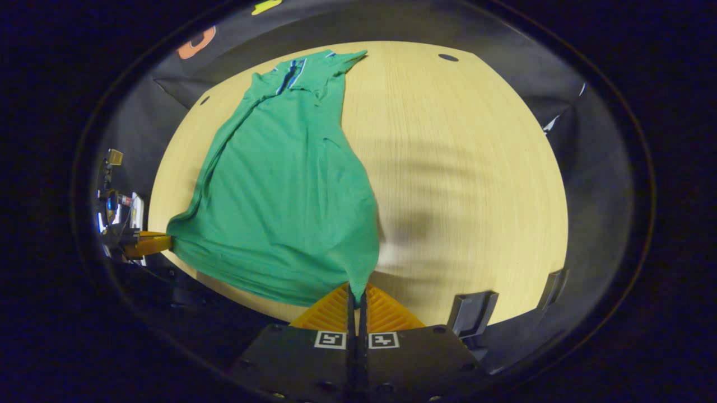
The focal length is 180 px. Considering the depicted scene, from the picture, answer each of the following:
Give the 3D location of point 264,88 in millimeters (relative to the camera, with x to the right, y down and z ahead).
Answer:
(-203, -286, 261)

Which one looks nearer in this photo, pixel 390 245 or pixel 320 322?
pixel 320 322

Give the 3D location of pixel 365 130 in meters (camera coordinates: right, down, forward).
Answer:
(0.007, -0.107, 0.207)

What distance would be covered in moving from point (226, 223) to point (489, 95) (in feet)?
1.609

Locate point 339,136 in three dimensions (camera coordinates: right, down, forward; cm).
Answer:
(-2.5, -9.5, 20.2)

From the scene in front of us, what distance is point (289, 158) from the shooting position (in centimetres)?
20.4

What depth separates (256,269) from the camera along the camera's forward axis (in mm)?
177

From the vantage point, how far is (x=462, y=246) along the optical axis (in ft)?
0.521

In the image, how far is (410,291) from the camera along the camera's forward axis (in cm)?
15.7

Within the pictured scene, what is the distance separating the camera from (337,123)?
0.209 meters

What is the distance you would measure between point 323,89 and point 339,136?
0.130 m

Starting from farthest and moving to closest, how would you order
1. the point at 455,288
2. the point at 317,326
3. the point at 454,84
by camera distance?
the point at 454,84
the point at 455,288
the point at 317,326

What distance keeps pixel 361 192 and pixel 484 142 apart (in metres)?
0.182

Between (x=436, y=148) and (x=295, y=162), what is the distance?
16.9 cm

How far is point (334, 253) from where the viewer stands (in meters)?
0.159

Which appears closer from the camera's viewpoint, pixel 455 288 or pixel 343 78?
pixel 455 288

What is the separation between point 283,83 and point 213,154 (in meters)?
0.207

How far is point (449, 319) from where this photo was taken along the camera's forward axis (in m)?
0.139

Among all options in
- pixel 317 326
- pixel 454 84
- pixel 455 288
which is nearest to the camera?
pixel 317 326

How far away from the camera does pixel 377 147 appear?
19.9cm

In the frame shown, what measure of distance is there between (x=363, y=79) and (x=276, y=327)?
372mm

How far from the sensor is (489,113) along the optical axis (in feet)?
0.625

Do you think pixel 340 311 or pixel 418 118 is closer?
pixel 340 311
